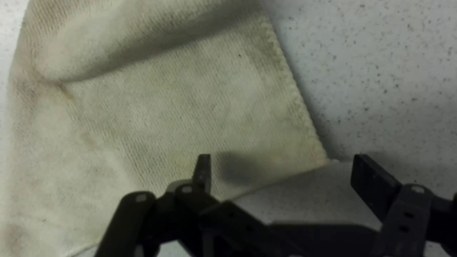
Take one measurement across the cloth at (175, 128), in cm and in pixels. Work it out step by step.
True size ~ 21.0 cm
Edges: (7, 128), (314, 128)
Size in the image = 314 - 7 = 307 px
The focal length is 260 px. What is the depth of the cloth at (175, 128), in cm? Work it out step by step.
Depth = focal length * true size / size in the image = 260 * 21.0 / 307 = 17.8 cm
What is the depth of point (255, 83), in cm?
16.7
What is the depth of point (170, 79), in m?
0.170
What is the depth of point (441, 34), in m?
0.150
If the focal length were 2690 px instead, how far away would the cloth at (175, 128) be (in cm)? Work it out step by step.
Depth = focal length * true size / size in the image = 2690 * 21.0 / 307 = 184.0 cm
